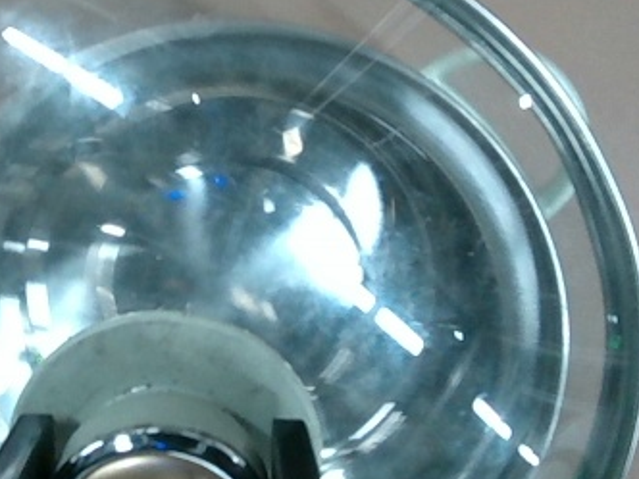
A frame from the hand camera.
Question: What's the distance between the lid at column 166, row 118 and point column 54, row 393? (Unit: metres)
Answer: roughly 0.128 m

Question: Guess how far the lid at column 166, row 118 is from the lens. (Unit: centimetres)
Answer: roughly 26.5 cm

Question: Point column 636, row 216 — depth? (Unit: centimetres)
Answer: roughly 41.8 cm

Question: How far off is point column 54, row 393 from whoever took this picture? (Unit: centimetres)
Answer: roughly 16.4 cm

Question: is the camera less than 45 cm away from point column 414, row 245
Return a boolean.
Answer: true

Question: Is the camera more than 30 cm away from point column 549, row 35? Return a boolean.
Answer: true

